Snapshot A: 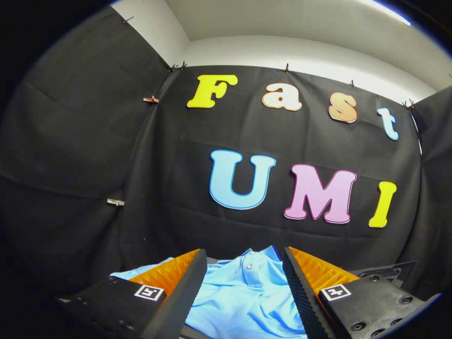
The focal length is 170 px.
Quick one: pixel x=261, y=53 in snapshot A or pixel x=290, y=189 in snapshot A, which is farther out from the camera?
It would be pixel x=261, y=53 in snapshot A.

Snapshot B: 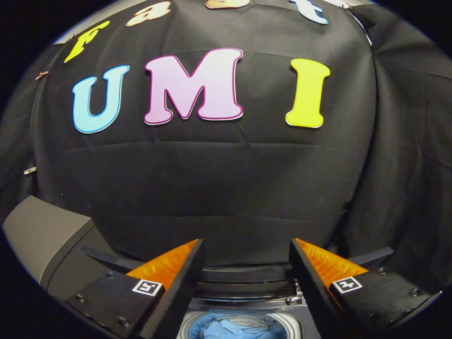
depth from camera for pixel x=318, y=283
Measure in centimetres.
6.7 centimetres, roughly.

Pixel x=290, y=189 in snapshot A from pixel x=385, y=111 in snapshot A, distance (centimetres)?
Straight line: 97.7 centimetres.

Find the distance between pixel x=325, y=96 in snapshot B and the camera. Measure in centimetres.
About 53.5 centimetres.

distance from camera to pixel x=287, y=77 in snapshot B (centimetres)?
It's 52.0 centimetres away.

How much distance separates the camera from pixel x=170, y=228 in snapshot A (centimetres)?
Estimated at 83.8 centimetres.

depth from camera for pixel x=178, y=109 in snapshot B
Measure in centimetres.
It's about 57.7 centimetres away.

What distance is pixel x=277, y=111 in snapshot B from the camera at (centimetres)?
The depth is 57.1 centimetres.

